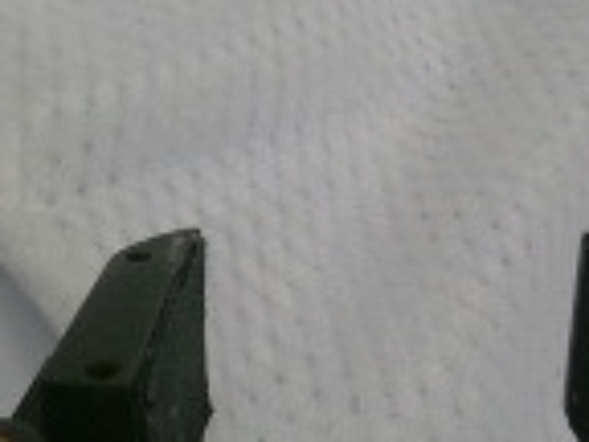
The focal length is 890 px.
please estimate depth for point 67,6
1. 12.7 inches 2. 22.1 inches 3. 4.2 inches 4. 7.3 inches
4
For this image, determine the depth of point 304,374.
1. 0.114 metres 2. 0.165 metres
2
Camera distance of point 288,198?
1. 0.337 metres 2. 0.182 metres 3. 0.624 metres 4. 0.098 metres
2
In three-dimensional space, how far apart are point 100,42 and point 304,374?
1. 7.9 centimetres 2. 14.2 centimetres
1
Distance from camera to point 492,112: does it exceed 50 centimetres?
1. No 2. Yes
1
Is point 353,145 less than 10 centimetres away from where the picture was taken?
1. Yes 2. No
2
